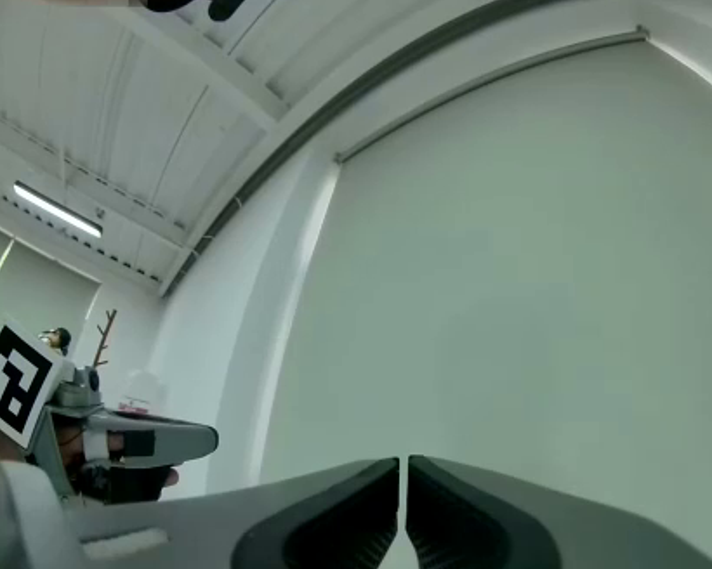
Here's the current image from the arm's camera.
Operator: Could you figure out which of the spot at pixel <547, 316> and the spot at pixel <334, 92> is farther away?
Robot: spot at pixel <334, 92>
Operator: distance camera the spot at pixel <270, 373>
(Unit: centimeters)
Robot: 90.9
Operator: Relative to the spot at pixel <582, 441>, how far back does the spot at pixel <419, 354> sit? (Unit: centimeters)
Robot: 29.4
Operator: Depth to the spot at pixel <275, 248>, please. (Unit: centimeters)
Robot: 112.6
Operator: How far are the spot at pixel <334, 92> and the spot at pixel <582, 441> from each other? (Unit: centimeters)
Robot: 182.1
